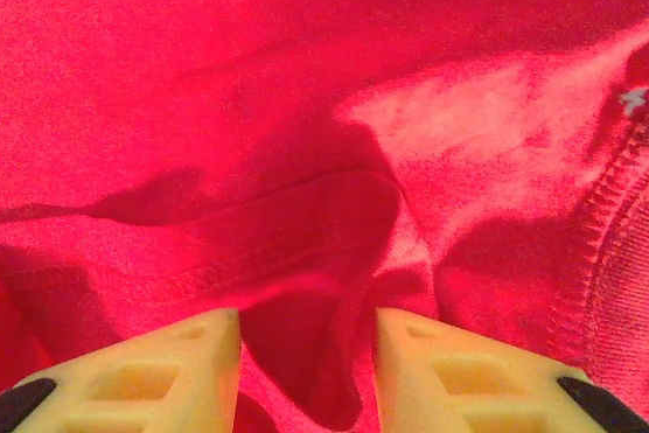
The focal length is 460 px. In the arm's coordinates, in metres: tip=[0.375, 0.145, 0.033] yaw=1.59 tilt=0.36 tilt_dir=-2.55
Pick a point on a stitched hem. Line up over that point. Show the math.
Stitched hem: pixel (315, 223)
Going straight down, the gripper lands at: (317, 303)
Offset right in the picture ≈ -0.001 m
Offset up in the picture ≈ 0.018 m
Picture right, in the arm's axes = (cos(yaw), sin(yaw)) = (cos(1.59), sin(1.59)) = (-0.019, 1.000)
Picture up, in the arm's axes = (-sin(yaw), cos(yaw)) = (-1.000, -0.019)
Move = offset right * picture right + offset up * picture up = -0.001 * (-0.019, 1.000) + 0.018 * (-1.000, -0.019) = (-0.018, -0.001) m
Goal = tip + move = (0.375, 0.145) + (-0.018, -0.001) = (0.357, 0.144) m
Distance to move = sqrt((-0.018)^2 + (-0.001)^2) = 0.018 m
Lined up to begin with (within 0.02 m)? 0.018 < 0.02, so yes
